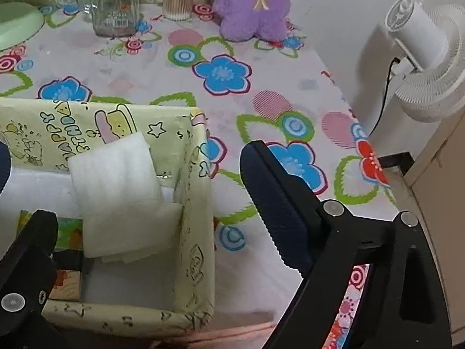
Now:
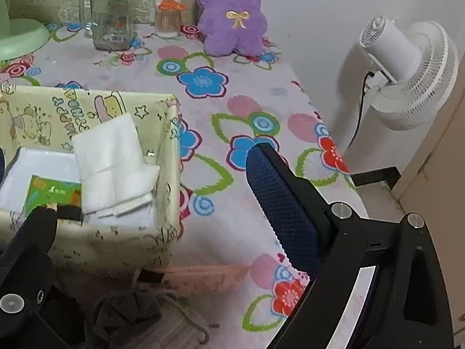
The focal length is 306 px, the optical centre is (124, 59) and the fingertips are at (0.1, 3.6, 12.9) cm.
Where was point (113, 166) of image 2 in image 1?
[121, 203]
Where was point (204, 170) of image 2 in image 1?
[231, 190]
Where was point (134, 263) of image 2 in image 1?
[152, 335]
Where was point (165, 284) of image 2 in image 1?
out of view
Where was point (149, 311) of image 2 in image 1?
out of view
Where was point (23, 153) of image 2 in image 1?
[11, 175]
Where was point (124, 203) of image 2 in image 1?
[136, 251]
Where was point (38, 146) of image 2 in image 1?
[28, 167]
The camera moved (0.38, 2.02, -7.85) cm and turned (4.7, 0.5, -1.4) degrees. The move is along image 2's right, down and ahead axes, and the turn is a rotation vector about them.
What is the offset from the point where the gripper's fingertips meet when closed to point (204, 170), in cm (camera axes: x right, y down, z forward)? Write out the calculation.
Match in image 1: (231, 190)
Lens distortion: too large to triangulate
Depth: about 32.7 cm
Right of the camera: about 9.3 cm
Down from the camera: about 12.7 cm
From the fingertips = (right, down, depth) - fingertips = (9.3, 12.7, 32.7) - (0.1, 3.6, 12.9) = (9.2, 9.1, 19.8) cm
Is that point where the fingertips would close? no
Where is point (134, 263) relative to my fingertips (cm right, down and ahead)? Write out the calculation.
Match in image 1: (152, 335)
Lens distortion: too large to triangulate
Depth: about 18.7 cm
Right of the camera: about 0.8 cm
Down from the camera: about 14.8 cm
From the fingertips = (right, down, depth) - fingertips = (0.8, 14.8, 18.7) - (0.1, 3.6, 12.9) = (0.7, 11.2, 5.8) cm
Is that point where the fingertips would close? no
